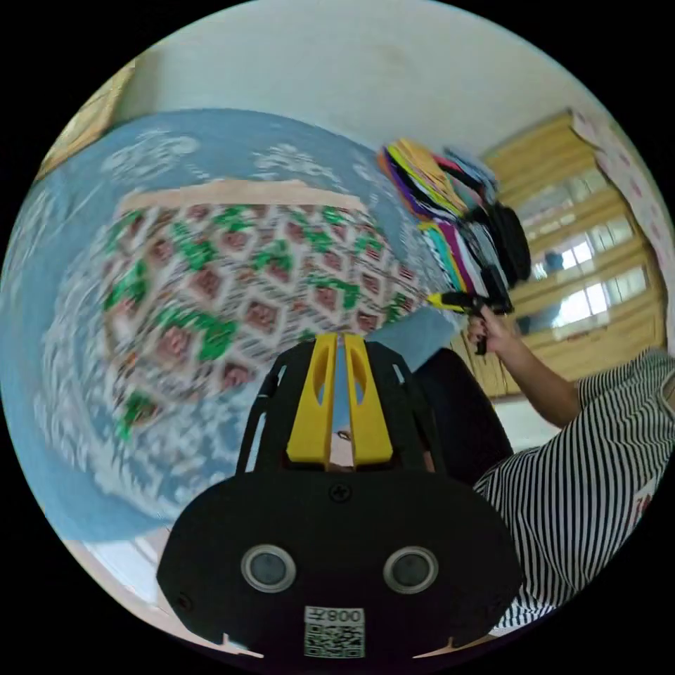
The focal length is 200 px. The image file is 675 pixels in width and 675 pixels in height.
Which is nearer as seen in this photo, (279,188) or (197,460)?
(197,460)

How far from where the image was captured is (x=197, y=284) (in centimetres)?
24.6

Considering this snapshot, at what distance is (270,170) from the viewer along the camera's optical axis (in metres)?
0.384

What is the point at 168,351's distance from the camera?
0.686 feet

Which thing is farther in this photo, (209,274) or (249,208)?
(249,208)

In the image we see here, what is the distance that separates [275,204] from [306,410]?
0.453 meters

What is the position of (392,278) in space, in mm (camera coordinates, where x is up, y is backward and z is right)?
(172, -506, 141)

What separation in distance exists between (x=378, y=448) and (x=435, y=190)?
43.90 inches

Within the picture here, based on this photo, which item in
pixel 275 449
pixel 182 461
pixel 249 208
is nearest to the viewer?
pixel 275 449

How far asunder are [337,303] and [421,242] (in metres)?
0.602

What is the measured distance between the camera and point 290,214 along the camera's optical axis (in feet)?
1.221

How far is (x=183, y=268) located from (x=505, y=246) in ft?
4.491

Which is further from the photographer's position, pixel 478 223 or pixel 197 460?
pixel 478 223

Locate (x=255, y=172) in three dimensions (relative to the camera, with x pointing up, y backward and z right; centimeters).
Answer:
(42.7, -35.9, -21.3)

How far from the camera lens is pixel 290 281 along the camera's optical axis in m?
0.338

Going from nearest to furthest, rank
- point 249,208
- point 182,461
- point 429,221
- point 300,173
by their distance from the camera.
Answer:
1. point 182,461
2. point 249,208
3. point 300,173
4. point 429,221

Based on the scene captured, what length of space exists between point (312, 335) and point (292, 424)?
0.875 feet

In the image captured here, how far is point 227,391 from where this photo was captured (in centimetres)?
24.9

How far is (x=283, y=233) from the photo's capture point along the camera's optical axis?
35.2cm

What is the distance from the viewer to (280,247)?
343 mm

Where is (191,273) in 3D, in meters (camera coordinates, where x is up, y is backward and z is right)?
(0.107, -0.243, -0.229)

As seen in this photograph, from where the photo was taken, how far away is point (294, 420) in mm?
73

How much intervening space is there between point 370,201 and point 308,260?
43.9cm
